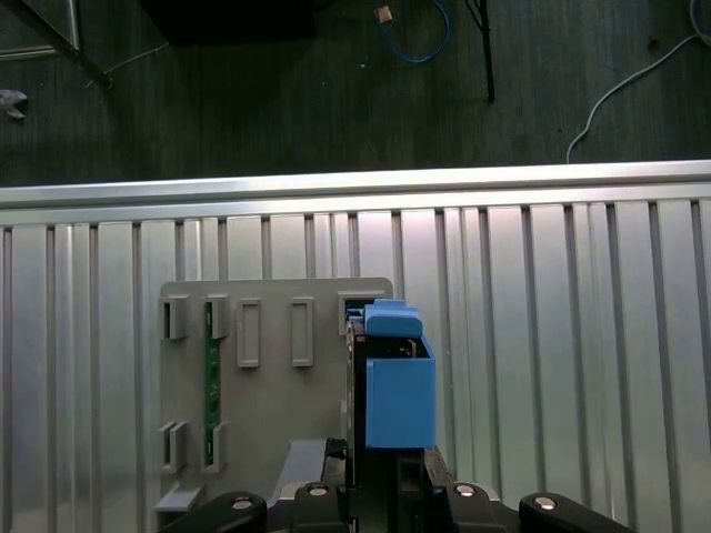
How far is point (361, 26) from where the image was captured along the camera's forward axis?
4.135 feet

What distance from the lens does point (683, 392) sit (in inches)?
15.55

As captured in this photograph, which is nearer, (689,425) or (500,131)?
(689,425)

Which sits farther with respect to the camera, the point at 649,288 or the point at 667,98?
the point at 667,98

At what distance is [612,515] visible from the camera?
0.39 m

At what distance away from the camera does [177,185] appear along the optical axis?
40.0 cm

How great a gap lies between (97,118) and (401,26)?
35.95 inches

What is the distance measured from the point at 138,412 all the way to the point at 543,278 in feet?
1.27

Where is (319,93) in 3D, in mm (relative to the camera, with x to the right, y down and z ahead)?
(-104, -508, 1247)

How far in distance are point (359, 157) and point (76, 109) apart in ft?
2.70

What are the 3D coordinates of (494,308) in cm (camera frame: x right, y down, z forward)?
(12.6, 3.3, 39.8)

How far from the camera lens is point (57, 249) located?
1.300 feet

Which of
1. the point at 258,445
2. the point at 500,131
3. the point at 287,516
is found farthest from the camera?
the point at 500,131

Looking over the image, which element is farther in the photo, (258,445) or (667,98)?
(667,98)

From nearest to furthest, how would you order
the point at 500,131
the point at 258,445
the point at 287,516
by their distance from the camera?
the point at 287,516 < the point at 258,445 < the point at 500,131

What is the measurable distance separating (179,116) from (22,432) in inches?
41.56

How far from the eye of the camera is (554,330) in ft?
1.30

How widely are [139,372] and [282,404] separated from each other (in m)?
0.13

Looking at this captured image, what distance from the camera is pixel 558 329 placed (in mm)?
398

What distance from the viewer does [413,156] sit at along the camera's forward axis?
1237 mm

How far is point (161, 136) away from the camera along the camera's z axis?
4.064 feet

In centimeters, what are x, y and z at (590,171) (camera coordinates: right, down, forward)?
(21.7, -9.3, 40.3)

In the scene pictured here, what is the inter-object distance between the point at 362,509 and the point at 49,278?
0.40m
